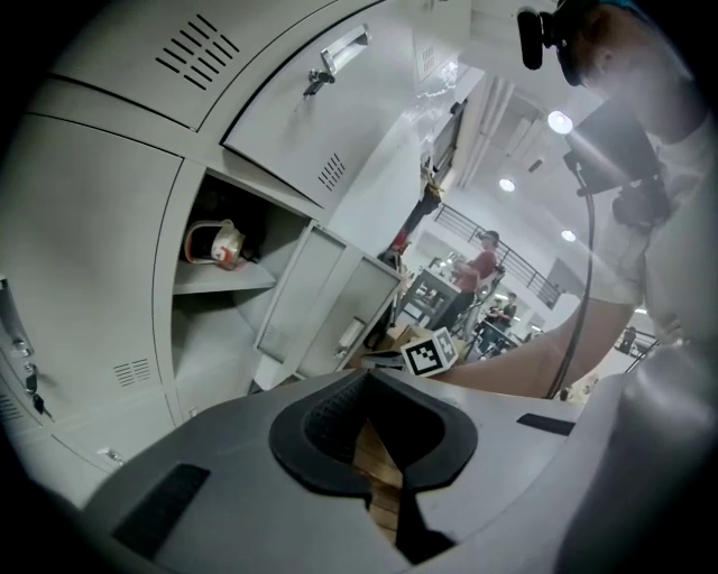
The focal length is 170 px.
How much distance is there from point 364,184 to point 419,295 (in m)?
1.430

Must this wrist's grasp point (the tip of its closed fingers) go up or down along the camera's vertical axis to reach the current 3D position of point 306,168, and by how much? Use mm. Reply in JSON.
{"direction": "up", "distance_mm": 256}

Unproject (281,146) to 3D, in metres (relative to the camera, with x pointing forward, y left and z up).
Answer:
(0.180, 0.112, 0.194)

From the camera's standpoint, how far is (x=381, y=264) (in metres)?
0.383

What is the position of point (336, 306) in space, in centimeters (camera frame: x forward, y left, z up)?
(41.8, 6.7, -4.8)

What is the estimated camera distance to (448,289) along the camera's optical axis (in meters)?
1.482

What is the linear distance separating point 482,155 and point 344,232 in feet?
18.966

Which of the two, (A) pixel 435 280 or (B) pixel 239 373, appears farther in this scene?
(A) pixel 435 280

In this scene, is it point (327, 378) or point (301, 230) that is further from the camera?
point (301, 230)

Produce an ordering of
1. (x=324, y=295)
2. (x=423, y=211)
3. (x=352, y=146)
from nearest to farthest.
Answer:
(x=352, y=146)
(x=324, y=295)
(x=423, y=211)

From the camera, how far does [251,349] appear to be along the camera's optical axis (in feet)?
1.486

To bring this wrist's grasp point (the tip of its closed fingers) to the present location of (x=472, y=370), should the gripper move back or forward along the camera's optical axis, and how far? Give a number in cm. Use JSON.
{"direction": "forward", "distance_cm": 14.2}

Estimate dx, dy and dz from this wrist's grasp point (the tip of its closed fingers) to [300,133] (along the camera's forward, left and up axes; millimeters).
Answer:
(78, 99, 277)

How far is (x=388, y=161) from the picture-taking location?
37.4cm

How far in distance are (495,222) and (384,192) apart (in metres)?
6.269

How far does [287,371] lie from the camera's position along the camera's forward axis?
1.532 ft

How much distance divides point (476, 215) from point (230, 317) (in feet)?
21.724

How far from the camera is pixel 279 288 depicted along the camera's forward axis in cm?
40.7

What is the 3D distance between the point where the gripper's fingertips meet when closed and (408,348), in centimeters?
19.5

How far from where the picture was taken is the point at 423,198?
4.301 feet

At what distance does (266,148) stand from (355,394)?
0.280 metres

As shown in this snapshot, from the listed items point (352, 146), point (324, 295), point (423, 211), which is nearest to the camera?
point (352, 146)

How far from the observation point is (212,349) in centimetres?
35.8

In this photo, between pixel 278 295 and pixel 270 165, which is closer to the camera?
pixel 270 165

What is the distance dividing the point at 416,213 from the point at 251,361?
1487 millimetres

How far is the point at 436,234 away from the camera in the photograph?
18.048 ft

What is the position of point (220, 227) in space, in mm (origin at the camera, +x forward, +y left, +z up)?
(294, 309, 132)
